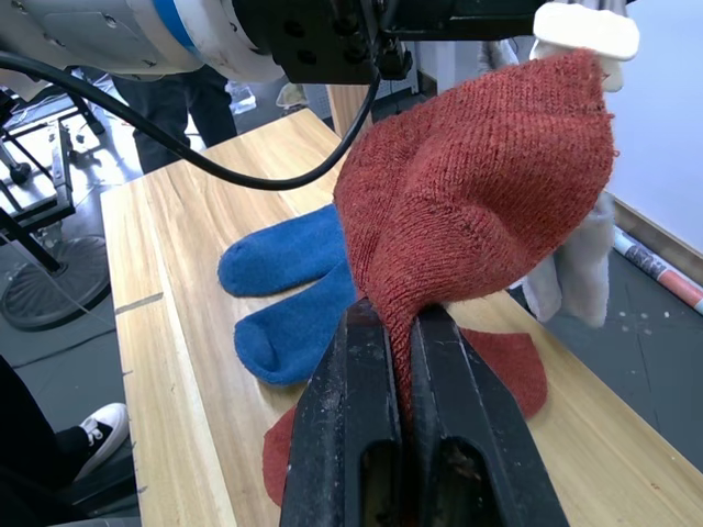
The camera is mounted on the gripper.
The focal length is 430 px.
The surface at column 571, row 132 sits 81mm from the camera.
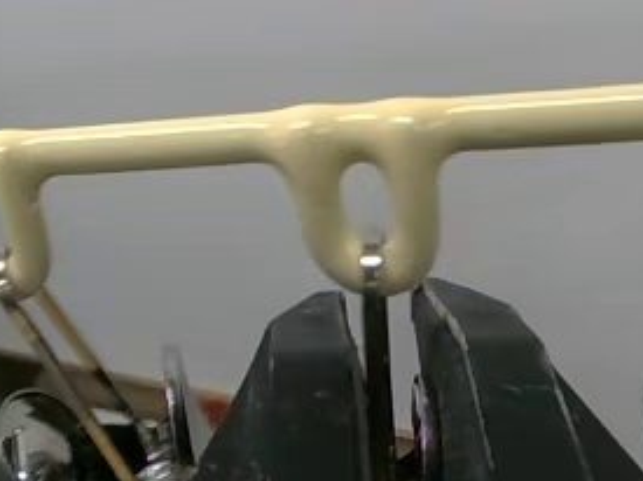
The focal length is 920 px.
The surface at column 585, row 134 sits 89mm from the camera.
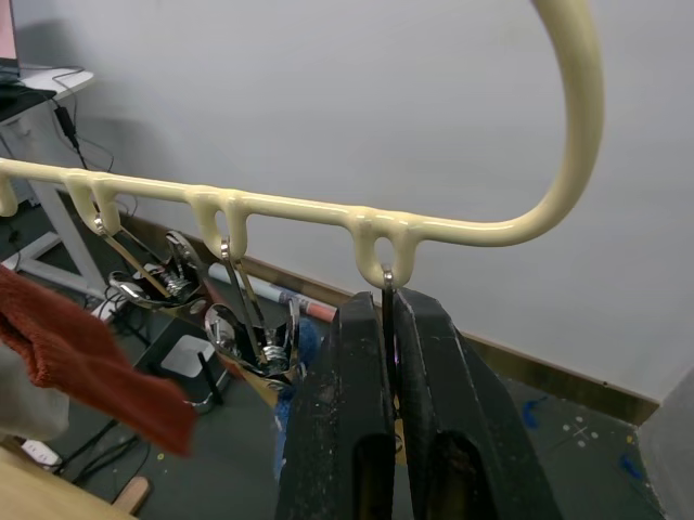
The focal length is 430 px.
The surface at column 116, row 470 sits 895mm from the camera.
